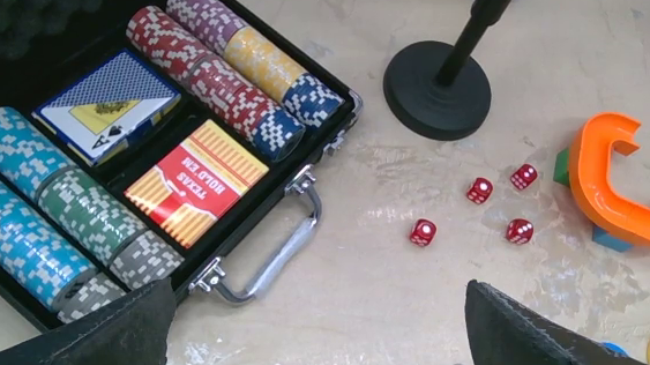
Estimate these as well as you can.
For the fingers to line up with the case handle located at x=270, y=262, the hand should shift 51mm left.
The separation between the fingertips and the blue deck located at x=106, y=105 measures 321mm.
To center on the red deck located at x=196, y=183, the arm must translate left.
